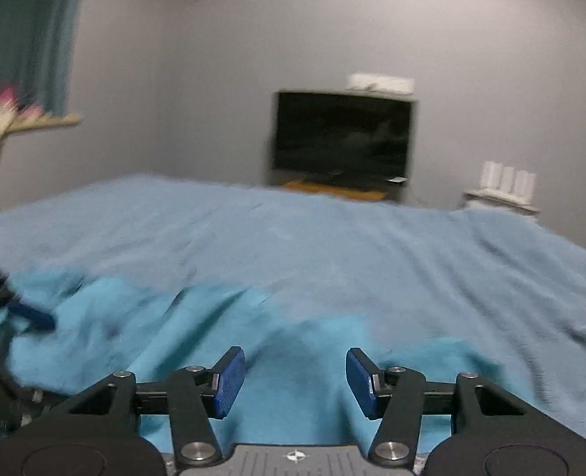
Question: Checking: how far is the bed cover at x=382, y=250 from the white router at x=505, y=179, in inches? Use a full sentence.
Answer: The bed cover at x=382, y=250 and the white router at x=505, y=179 sit about 62.7in from each other.

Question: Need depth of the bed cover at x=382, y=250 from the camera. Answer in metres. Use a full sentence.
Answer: The estimated depth of the bed cover at x=382, y=250 from the camera is 0.555m.

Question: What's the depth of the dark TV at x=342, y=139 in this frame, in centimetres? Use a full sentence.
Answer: The estimated depth of the dark TV at x=342, y=139 from the camera is 178.8cm.

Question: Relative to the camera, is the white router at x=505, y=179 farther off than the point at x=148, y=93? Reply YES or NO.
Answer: NO

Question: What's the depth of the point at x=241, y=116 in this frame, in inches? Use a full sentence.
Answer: Measured from the camera, the point at x=241, y=116 is 84.2in away.

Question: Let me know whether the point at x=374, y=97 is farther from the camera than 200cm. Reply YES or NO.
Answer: NO

